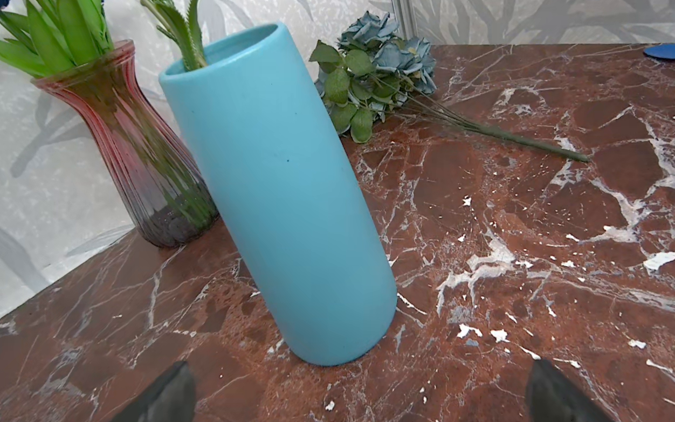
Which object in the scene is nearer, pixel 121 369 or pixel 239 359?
pixel 239 359

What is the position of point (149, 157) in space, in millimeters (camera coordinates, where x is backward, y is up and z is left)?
(-429, 60, 216)

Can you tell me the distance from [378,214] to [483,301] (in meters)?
0.149

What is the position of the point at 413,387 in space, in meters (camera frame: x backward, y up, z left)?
(-0.257, -0.111, -0.053)

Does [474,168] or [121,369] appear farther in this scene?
[474,168]

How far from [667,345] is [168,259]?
478 millimetres

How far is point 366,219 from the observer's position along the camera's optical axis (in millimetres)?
252

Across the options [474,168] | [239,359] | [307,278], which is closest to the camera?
[307,278]

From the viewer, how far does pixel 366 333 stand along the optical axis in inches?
10.76

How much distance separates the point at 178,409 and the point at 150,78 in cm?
56.4

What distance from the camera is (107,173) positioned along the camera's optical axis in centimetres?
54.8

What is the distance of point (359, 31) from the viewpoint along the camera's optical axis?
496 mm

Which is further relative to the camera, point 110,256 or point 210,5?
point 210,5

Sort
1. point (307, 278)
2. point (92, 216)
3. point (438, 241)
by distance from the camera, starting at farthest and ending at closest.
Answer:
point (92, 216), point (438, 241), point (307, 278)

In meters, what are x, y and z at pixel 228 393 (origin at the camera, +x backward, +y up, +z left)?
(-0.302, -0.130, 0.083)

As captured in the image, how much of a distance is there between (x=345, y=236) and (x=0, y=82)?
1.610 feet

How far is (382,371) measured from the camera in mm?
272

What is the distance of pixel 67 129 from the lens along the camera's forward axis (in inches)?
19.84

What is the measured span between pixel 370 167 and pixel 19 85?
44.6 centimetres

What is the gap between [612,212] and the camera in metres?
0.302

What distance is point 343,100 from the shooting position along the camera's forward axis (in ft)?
1.649

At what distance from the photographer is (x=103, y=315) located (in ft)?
1.391

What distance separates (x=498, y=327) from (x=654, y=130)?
0.932 ft
